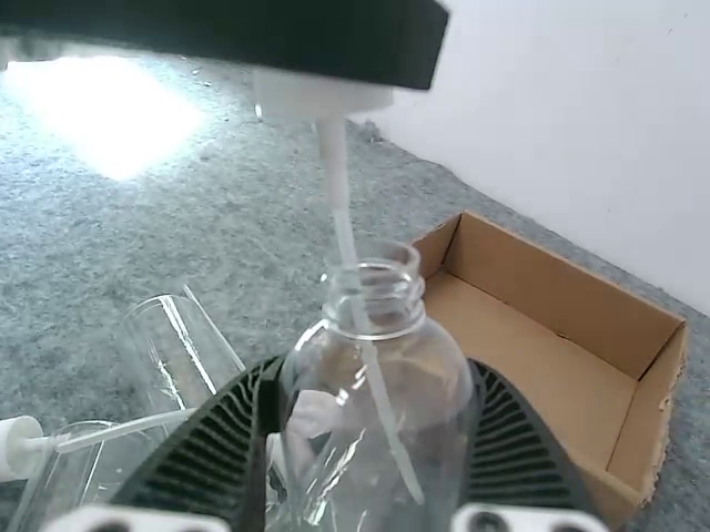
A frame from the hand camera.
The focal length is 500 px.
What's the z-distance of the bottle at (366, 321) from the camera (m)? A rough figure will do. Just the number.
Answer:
0.10
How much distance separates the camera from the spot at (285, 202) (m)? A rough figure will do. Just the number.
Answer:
0.45
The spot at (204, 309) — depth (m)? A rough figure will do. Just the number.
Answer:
0.33
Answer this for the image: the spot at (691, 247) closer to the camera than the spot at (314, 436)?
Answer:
no
